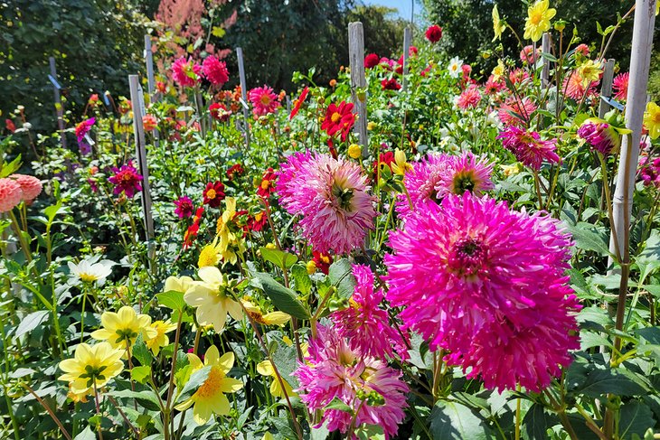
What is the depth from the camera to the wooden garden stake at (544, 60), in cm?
227.0
